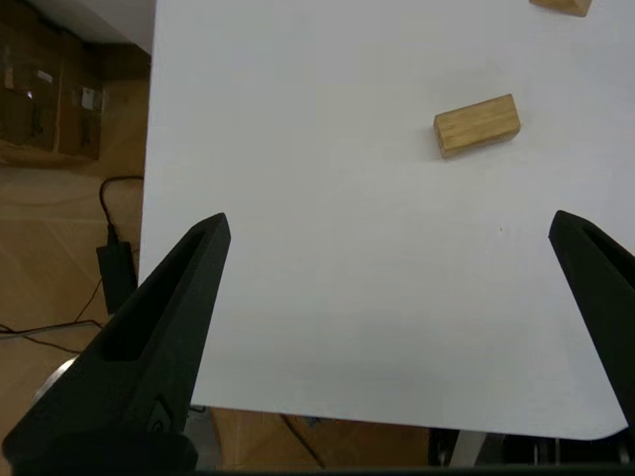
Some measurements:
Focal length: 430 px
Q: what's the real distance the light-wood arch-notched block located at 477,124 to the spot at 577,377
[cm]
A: approx 21.8 centimeters
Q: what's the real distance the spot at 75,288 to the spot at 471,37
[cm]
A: approx 129.1 centimeters
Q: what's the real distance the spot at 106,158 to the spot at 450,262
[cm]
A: approx 120.9 centimeters
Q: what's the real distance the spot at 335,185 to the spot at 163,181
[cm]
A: approx 15.7 centimeters
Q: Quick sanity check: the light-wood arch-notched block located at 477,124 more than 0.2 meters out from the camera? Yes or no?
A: yes
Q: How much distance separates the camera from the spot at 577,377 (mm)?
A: 319 millimeters from the camera.
